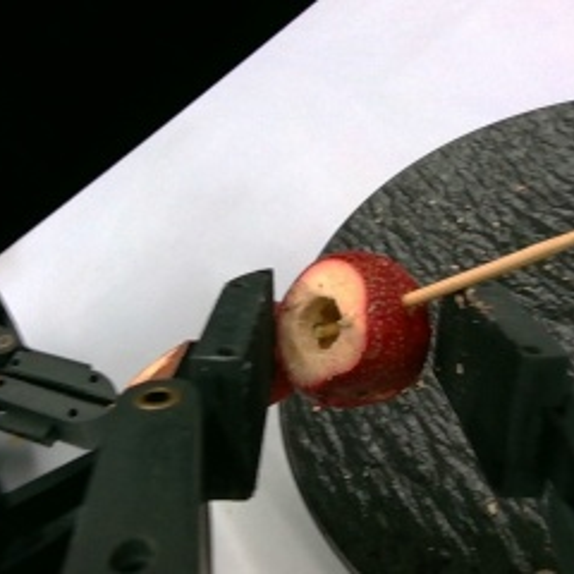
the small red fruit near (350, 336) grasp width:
3 cm
